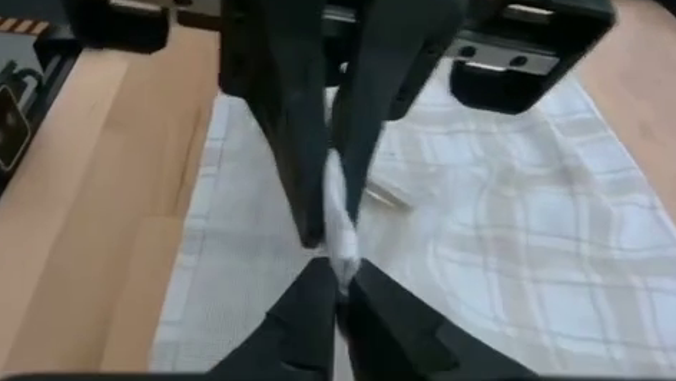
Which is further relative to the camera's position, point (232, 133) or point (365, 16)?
point (232, 133)

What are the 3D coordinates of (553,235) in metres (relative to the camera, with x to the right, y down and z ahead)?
(0.155, 0.033, 0.347)

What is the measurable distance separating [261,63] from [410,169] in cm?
23.6

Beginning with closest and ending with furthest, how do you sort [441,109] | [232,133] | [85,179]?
[85,179]
[232,133]
[441,109]

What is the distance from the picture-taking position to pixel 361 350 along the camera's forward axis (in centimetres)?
8.9

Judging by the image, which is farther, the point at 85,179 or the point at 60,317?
the point at 85,179

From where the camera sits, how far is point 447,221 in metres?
0.337

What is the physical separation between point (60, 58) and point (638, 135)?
1.745ft

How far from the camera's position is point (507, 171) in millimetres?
387

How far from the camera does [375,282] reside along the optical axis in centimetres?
9.0

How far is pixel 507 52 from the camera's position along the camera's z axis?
0.174m

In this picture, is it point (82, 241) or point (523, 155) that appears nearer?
point (82, 241)

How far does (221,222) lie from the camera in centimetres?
30.0

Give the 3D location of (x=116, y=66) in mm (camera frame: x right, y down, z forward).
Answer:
(-193, -108, 391)

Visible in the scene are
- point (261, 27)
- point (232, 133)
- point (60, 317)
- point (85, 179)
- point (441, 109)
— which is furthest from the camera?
point (441, 109)

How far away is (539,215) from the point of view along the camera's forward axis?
0.359 meters

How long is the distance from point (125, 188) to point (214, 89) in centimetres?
12.8

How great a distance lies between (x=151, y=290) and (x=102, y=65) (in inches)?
9.16

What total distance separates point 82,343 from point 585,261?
12.73 inches

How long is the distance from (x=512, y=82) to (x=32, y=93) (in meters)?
0.351

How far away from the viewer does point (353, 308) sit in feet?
0.308

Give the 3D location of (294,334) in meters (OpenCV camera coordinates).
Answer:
(-0.006, 0.021, 0.067)

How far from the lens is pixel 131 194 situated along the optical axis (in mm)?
302
